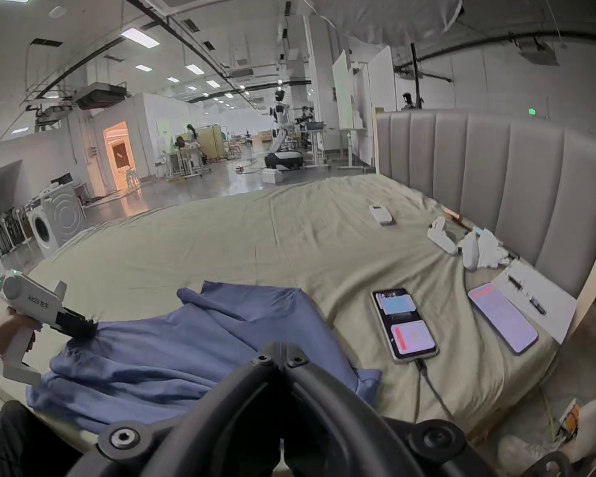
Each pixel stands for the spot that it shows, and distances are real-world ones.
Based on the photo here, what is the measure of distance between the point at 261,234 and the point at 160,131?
726.3 cm

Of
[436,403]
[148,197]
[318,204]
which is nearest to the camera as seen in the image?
[436,403]

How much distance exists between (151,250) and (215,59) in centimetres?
779.8

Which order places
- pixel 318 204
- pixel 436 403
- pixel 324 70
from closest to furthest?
1. pixel 436 403
2. pixel 318 204
3. pixel 324 70

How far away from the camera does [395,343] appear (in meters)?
0.291

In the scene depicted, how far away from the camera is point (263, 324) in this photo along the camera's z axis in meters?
0.350

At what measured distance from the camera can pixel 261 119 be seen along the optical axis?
20.827 ft

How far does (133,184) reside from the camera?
210.30 inches

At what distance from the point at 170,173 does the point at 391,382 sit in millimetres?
6896

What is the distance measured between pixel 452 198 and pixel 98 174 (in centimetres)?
833.0

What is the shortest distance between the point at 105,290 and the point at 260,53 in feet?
26.019

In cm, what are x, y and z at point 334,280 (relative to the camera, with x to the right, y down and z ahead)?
(7.3, 8.4, 44.7)

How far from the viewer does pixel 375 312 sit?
0.359 m

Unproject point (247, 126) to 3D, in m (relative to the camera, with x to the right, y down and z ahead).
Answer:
(-1.489, -3.452, 6.361)

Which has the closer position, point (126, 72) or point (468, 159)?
point (468, 159)

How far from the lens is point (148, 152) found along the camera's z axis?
18.168 ft

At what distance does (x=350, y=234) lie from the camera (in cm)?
61.3

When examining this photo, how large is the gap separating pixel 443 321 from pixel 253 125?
7212 millimetres

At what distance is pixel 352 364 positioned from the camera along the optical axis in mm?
276

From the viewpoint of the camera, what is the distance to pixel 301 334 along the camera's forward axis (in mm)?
321

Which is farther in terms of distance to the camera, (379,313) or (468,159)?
(468,159)

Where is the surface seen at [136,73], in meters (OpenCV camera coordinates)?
(-4.869, -5.245, 4.615)
